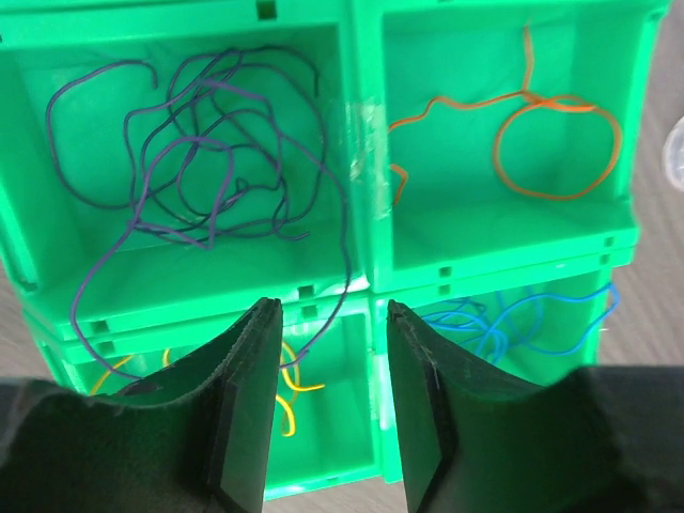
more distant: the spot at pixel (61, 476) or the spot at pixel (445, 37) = The spot at pixel (445, 37)
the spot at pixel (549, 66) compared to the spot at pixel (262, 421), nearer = The spot at pixel (262, 421)
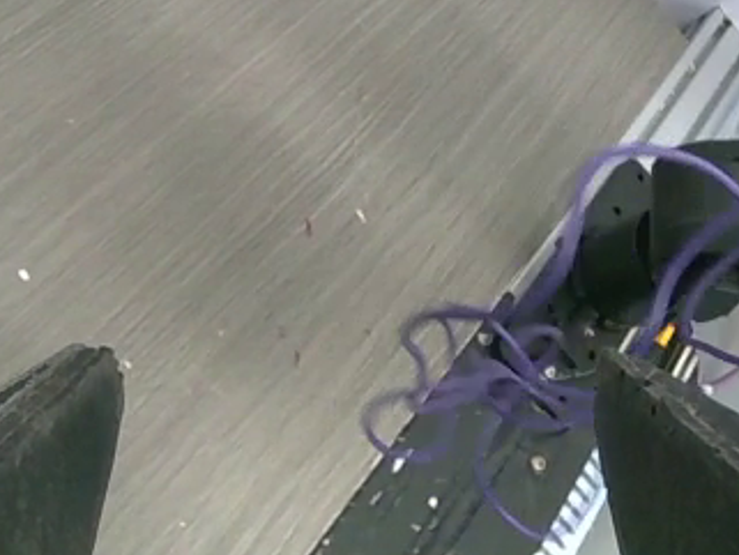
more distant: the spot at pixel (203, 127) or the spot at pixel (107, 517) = The spot at pixel (203, 127)
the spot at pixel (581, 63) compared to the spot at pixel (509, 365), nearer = The spot at pixel (509, 365)
